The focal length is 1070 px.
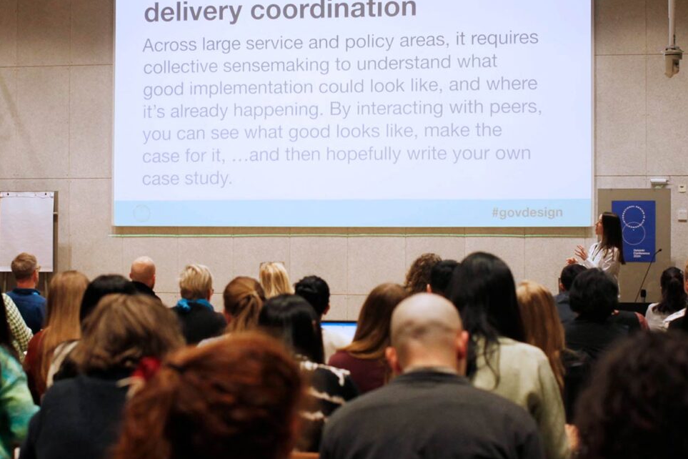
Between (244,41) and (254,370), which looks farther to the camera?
(244,41)

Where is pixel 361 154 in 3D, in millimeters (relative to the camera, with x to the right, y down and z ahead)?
(176, -735, 10488)

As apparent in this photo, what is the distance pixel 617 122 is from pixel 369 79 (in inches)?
96.1

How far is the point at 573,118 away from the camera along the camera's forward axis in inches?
398

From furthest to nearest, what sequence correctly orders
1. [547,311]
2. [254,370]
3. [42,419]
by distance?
[547,311]
[42,419]
[254,370]

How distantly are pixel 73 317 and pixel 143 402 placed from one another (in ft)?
11.5

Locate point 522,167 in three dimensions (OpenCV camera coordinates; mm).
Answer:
(1705, -590, 10147)

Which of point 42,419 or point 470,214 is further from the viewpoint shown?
point 470,214

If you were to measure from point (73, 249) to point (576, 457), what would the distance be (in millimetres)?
10354

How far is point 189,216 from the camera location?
36.0 feet

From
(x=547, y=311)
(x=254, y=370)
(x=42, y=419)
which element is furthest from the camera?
(x=547, y=311)

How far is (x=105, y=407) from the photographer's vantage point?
267 centimetres

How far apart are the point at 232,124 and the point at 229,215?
928 mm

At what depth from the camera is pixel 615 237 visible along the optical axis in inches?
344

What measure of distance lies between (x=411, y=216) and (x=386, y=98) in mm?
1183

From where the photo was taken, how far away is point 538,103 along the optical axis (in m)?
10.1

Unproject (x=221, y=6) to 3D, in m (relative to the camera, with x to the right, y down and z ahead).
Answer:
(-1.23, -2.26, 10.79)

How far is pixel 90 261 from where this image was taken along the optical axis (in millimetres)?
11328

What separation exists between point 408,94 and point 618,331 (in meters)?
5.83

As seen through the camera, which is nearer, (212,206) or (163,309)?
(163,309)

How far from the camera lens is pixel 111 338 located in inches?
106

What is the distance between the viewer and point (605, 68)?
10255mm

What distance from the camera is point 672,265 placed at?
33.1 feet
